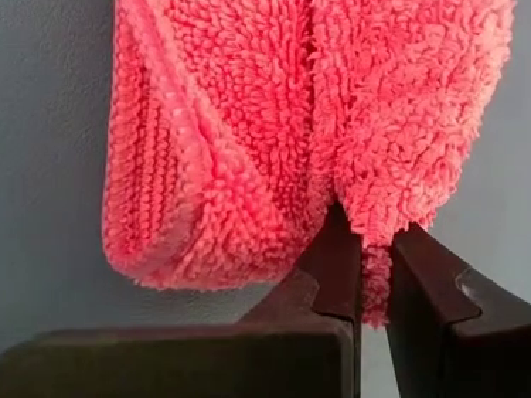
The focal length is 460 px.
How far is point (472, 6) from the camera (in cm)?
9.1
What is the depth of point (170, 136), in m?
0.09
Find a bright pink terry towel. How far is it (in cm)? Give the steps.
Pixel: (315, 4)
Opposite edges: (112, 108), (483, 108)
Apparent size = 483 - 112 = 371 px
Actual size ≈ 7.1 cm
Depth = focal length * actual size / apparent size = 460 * 7.1 / 371 = 8.8 cm
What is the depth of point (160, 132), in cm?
8.6
